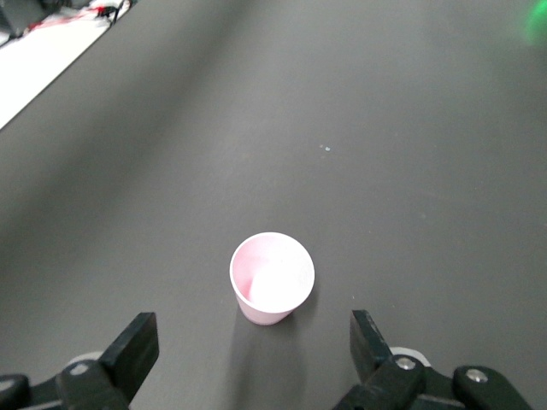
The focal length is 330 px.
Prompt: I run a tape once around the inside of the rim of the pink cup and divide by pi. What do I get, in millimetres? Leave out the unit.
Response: 70

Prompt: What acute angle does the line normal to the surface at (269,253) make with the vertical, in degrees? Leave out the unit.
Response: 85

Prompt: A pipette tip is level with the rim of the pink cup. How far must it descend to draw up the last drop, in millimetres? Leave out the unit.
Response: 77

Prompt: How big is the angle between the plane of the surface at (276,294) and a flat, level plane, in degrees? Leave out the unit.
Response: 7

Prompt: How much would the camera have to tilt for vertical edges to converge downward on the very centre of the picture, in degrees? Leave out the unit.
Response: 34

